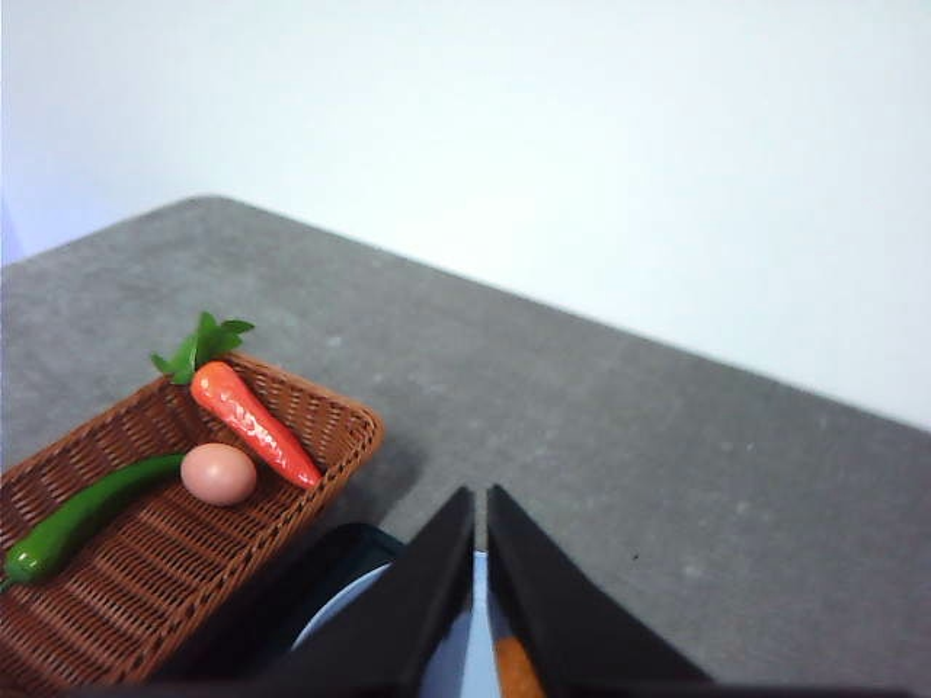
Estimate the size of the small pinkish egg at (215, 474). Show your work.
Physical size ≈ 5.1 cm
Endpoints: (181, 474), (255, 474)
Size in the image = 255 − 181 = 74 px
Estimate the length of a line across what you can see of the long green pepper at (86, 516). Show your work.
Physical size ≈ 2.7 cm
Endpoints: (71, 498), (97, 529)
Size in the image = √((97 − 71)² + (529 − 498)²) = 40 px
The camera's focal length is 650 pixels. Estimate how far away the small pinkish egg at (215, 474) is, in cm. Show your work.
Distance from the camera = focal length × physical size ÷ size in the image = 650 × 5.1 ÷ 74 = 44.8 cm
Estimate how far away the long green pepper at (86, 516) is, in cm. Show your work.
Distance from the camera = focal length × physical size ÷ size in the image = 650 × 2.7 ÷ 40 = 43.9 cm
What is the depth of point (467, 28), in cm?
66.6
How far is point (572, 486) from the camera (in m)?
0.54
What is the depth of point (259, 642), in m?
0.41
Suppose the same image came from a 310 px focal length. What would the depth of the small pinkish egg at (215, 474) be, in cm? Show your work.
Distance from the camera = focal length × physical size ÷ size in the image = 310 × 5.1 ÷ 74 = 21.4 cm
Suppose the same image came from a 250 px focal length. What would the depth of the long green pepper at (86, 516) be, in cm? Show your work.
Distance from the camera = focal length × physical size ÷ size in the image = 250 × 2.7 ÷ 40 = 16.9 cm
